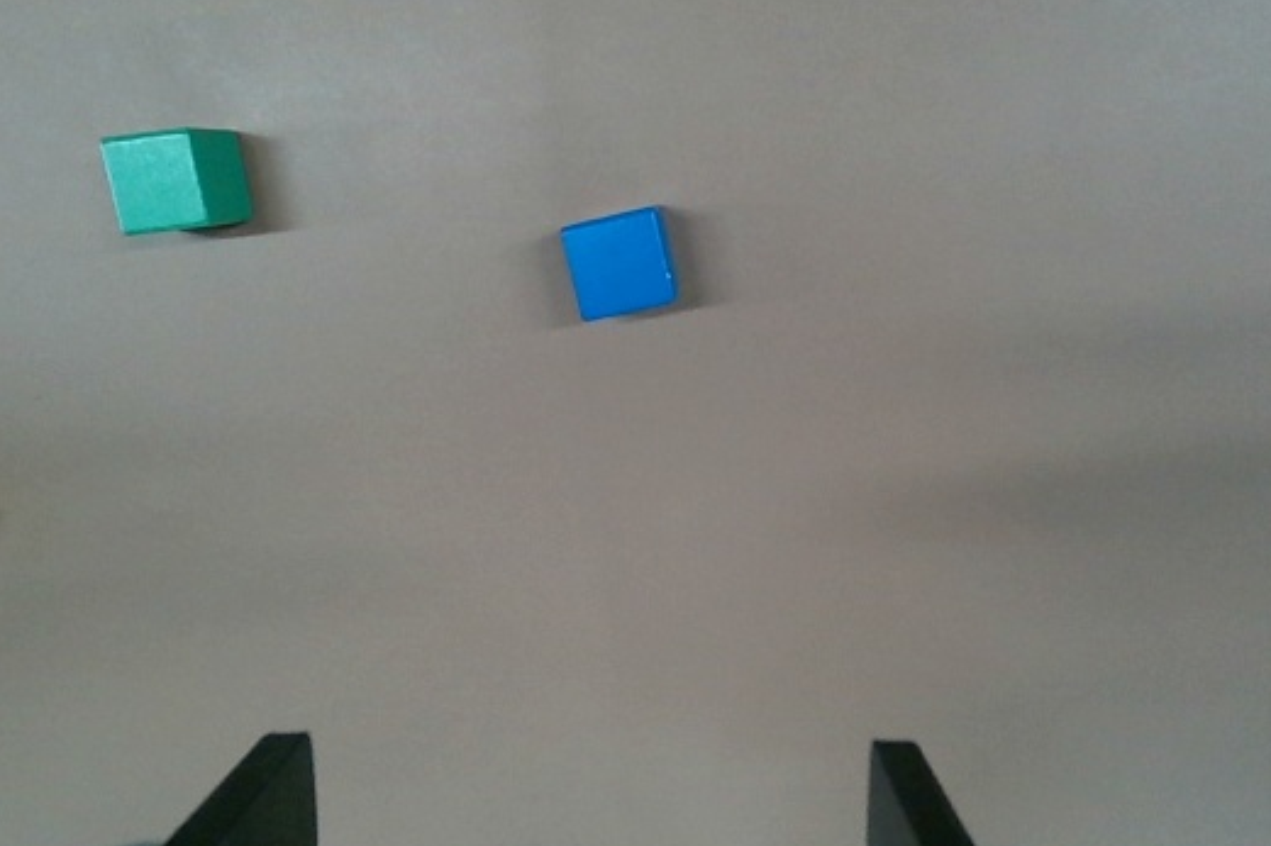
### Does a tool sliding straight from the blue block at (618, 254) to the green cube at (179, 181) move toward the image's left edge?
yes

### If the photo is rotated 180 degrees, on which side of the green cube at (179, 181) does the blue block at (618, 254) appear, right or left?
left

